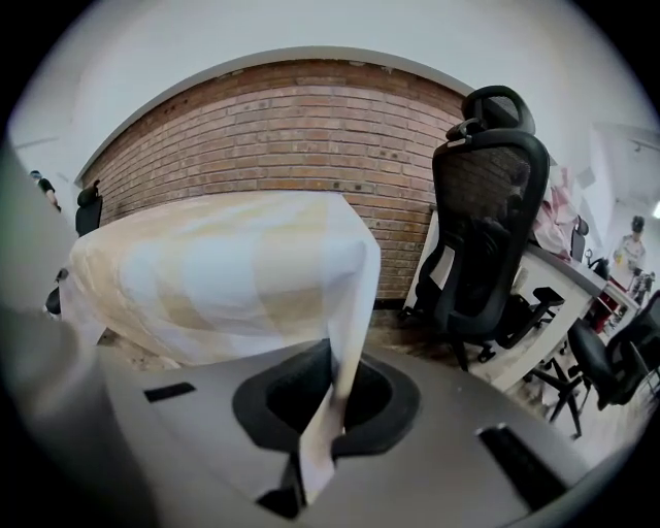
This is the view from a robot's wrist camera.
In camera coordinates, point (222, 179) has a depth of 70.3 centimeters.
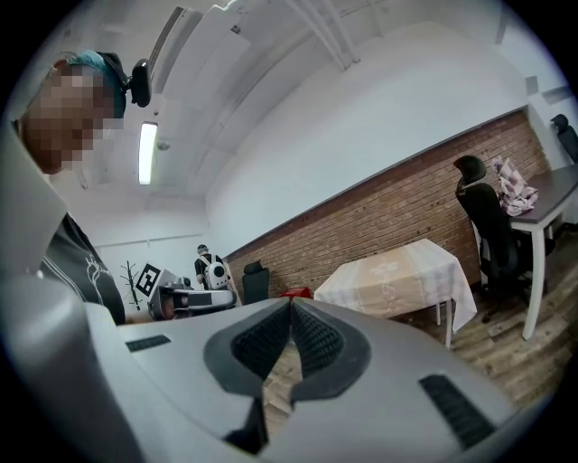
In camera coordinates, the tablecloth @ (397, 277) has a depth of 56.4 centimeters.
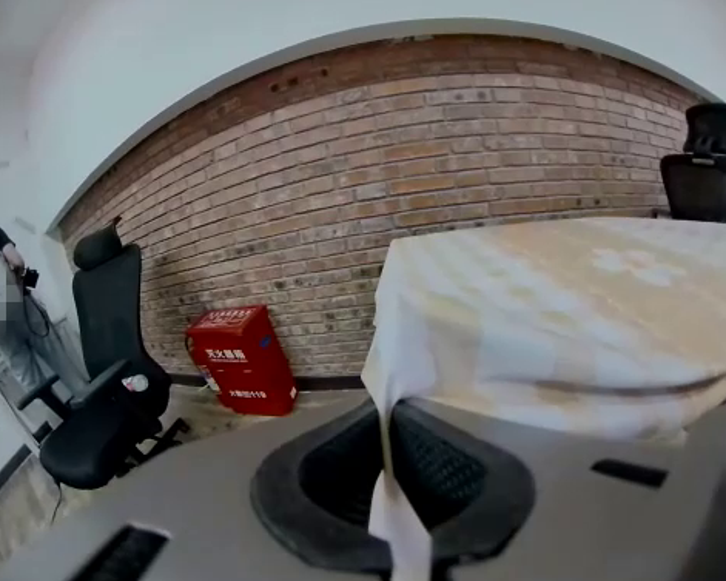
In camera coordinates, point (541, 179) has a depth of 69.2 centimeters.
